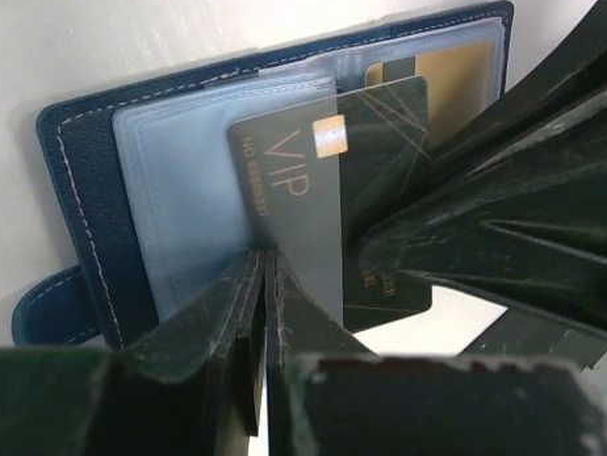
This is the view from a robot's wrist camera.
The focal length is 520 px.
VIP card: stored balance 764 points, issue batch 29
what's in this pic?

A close-up from a gripper camera of a black VIP card partly tucked into a clear plastic sleeve of an open dark blue wallet, with black gripper fingers around it.

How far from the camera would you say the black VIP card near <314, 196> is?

14.6 centimeters.

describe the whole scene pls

A dark blue wallet or card holder with light stitching lies open on a whitish surface. A black card marked VIP sits partly inside a clear plastic sleeve, and a gold-coloured card shows behind it near the top right. Black gripper fingers reach in from the right and bottom of the frame.

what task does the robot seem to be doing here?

It seems to be sliding a black VIP card into or out of a wallet's clear sleeve.

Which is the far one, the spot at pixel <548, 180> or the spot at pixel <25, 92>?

The spot at pixel <548, 180>.

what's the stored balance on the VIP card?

The VIP card's stored balance is 764 points.

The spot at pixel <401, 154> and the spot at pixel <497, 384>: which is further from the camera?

The spot at pixel <401, 154>.

